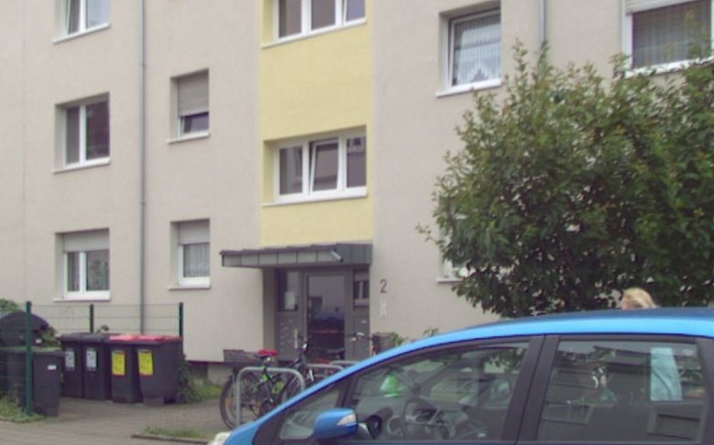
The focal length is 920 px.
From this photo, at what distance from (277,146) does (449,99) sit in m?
3.52

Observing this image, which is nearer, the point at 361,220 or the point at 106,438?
the point at 106,438

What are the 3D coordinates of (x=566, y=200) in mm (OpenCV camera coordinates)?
(2164, -203, 10069)

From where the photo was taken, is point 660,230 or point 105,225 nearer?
point 660,230

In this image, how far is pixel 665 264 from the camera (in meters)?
9.69

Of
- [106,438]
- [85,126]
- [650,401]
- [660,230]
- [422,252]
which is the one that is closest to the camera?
[650,401]

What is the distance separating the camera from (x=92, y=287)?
63.1 feet

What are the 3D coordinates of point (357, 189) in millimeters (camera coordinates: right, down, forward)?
(-22, -519, 15364)

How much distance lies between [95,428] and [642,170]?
6994 millimetres

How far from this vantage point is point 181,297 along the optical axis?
1691 cm

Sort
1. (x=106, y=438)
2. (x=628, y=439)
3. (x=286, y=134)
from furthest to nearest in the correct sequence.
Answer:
(x=286, y=134)
(x=106, y=438)
(x=628, y=439)

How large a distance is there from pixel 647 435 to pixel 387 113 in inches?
420

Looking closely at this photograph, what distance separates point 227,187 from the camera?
16515 millimetres

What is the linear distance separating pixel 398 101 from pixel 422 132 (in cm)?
66

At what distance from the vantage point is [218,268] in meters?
16.5

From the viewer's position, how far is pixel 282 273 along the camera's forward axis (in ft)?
52.8

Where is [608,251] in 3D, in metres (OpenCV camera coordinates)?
(2.30, 0.28, 8.94)

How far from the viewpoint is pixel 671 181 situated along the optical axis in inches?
338

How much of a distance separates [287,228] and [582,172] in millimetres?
7430

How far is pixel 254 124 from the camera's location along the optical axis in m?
16.2

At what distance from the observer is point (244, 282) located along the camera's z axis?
16152mm

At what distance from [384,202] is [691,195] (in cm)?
628

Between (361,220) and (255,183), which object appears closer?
(361,220)
